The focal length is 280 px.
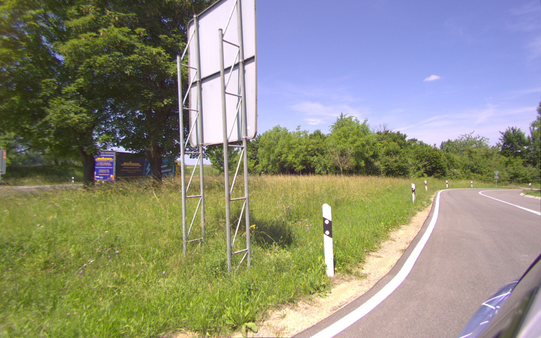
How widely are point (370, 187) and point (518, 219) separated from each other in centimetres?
953

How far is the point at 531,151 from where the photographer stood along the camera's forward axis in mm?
56753

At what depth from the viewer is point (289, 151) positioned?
44.5 m

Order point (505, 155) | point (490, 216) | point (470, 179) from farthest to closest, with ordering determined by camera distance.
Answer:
point (505, 155), point (470, 179), point (490, 216)

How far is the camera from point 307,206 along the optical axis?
9458 millimetres

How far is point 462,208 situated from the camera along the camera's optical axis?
12.1m

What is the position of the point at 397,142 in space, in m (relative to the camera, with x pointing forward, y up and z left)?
(53.03, 4.22, -24.81)

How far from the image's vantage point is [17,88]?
1223 cm

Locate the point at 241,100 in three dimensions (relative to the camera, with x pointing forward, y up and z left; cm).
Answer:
(459, 103, 42)

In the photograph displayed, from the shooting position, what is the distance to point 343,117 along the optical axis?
150 ft

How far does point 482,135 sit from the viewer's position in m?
71.7

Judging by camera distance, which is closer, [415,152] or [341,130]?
[341,130]

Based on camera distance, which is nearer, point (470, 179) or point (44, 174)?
point (44, 174)

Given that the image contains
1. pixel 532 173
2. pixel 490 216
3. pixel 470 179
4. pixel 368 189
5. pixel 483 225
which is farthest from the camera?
pixel 532 173

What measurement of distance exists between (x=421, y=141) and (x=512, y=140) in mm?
24978

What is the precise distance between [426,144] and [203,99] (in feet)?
177

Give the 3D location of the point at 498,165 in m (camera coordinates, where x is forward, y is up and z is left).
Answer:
(56.11, 0.11, -46.53)

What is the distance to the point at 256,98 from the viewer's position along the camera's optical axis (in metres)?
4.42

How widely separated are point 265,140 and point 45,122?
120 feet

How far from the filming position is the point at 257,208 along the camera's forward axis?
26.0 ft

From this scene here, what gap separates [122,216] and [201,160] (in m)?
2.86

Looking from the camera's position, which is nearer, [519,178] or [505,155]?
[519,178]

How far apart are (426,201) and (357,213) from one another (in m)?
7.11
